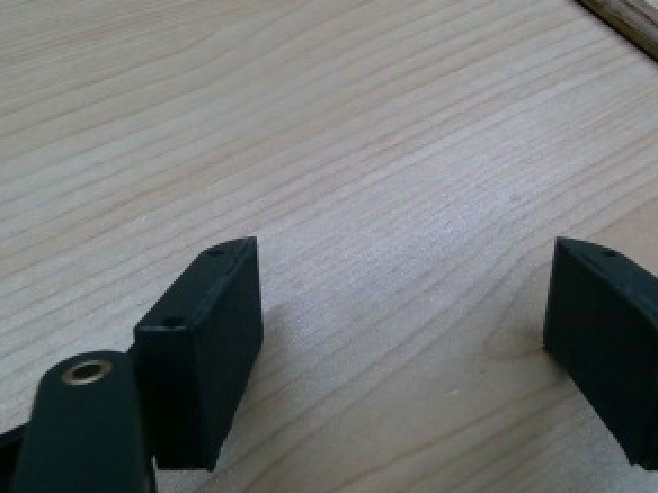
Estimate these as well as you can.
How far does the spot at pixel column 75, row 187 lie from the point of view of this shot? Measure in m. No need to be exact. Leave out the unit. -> 0.13
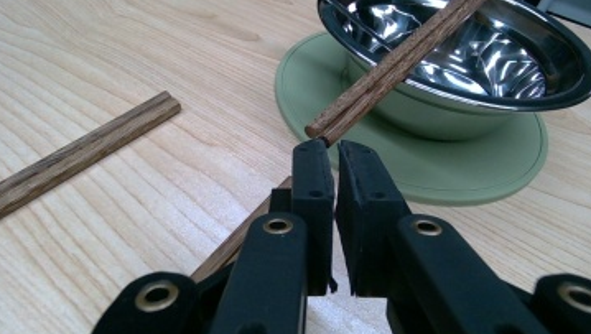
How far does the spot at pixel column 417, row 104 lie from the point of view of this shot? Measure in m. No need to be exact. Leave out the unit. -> 0.16
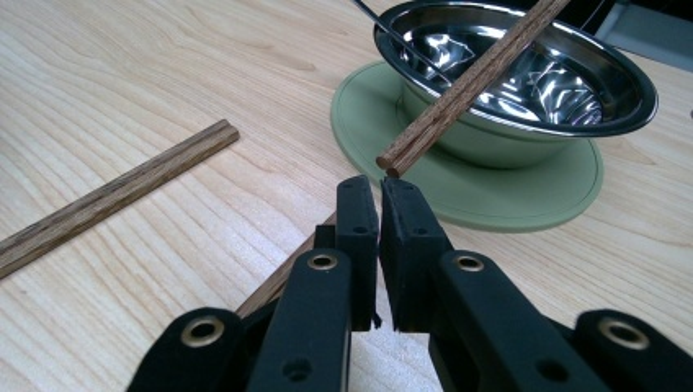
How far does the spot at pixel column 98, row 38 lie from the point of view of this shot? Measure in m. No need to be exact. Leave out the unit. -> 0.25
